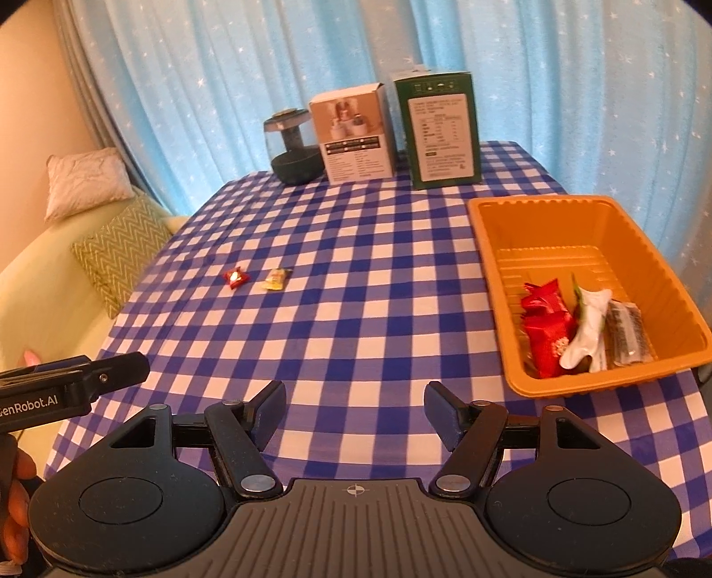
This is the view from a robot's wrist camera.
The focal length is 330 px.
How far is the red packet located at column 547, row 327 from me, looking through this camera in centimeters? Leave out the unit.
24.8
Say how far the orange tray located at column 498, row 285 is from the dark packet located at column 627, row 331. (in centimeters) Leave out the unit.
14.7
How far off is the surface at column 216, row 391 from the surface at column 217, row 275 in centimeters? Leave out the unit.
23.3
